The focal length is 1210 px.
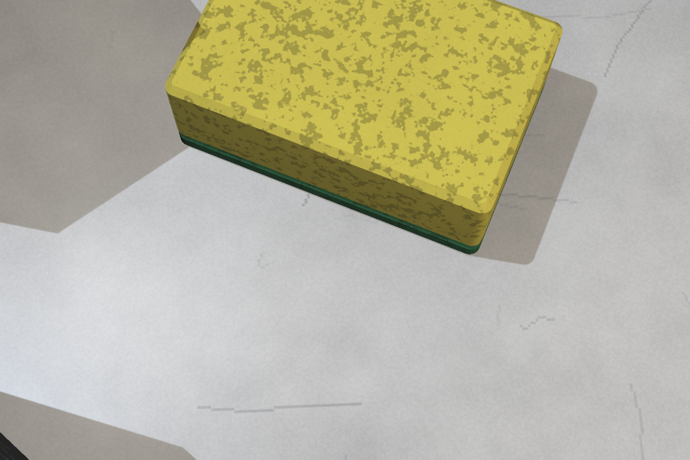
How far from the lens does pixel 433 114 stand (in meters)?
0.314

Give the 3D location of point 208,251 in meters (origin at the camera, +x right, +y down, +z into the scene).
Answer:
(-0.038, 0.006, 0.338)

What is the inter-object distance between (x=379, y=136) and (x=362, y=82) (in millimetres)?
16

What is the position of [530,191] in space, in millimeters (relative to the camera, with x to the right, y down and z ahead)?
(53, -11, 344)

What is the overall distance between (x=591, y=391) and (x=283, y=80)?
4.60 inches

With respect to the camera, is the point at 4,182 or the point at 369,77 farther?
the point at 4,182

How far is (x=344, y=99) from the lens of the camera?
31.5cm

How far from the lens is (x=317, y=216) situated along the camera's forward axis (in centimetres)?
34.1

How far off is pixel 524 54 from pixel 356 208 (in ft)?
0.207

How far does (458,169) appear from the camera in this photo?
30.8 cm

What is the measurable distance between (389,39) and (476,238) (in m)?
0.058

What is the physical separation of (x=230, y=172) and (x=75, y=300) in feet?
0.185

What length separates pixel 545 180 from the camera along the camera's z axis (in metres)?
0.345

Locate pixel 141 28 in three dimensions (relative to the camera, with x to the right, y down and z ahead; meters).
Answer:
(-0.061, -0.060, 0.362)

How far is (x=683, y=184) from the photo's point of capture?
1.132 feet

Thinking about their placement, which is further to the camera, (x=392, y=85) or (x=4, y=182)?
(x=4, y=182)

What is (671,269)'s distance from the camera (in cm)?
33.6

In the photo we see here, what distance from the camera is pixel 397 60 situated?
0.319 meters

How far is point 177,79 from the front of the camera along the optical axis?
31.7cm

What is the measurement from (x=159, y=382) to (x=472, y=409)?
0.084 meters

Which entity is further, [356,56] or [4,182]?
[4,182]
